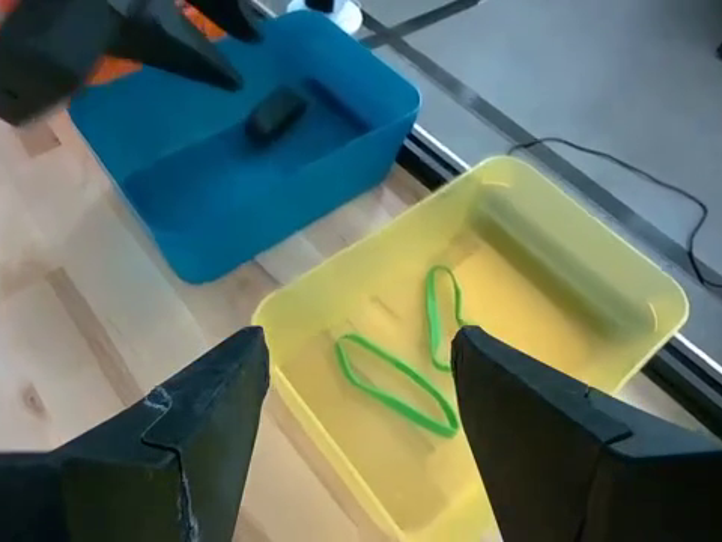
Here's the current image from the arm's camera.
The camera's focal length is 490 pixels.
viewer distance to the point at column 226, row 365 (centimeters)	8.1
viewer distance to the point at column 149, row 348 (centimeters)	26.5
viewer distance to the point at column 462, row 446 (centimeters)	25.8
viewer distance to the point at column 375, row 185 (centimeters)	34.3
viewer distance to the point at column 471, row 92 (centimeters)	174.6
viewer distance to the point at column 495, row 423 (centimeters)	8.8
